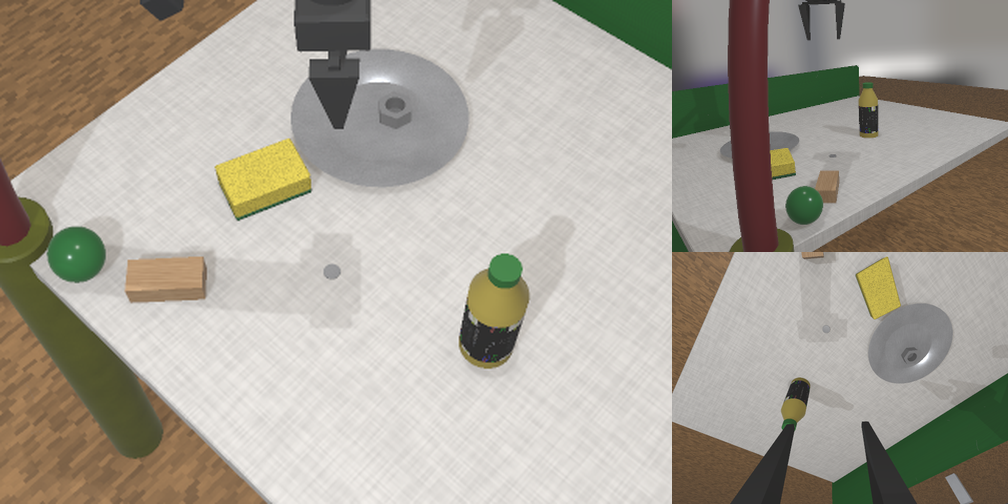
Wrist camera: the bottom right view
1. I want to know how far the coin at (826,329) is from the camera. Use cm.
About 38.8 cm.
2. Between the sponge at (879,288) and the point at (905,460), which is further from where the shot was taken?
The point at (905,460).
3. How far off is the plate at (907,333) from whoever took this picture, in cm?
About 40.1 cm.
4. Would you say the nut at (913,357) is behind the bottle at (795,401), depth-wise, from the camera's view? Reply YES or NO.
YES.
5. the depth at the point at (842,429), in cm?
About 58.8 cm.
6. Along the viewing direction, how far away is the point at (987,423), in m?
About 0.459 m.
